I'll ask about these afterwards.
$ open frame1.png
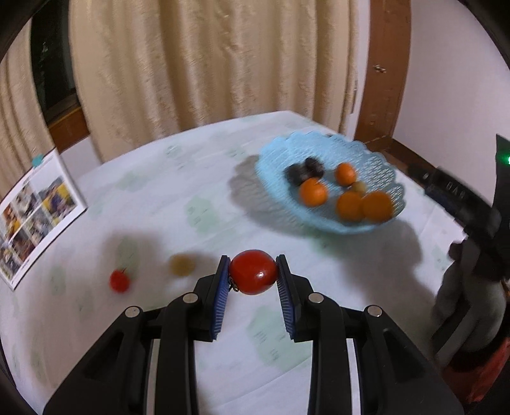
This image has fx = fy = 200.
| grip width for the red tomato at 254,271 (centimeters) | 3 |
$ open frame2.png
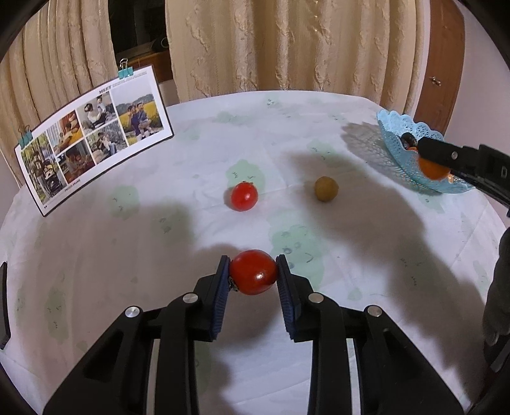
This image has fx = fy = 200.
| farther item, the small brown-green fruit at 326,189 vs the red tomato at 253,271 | small brown-green fruit |
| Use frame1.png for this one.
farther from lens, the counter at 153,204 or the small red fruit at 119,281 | counter |
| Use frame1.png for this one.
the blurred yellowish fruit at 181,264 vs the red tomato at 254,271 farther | blurred yellowish fruit |
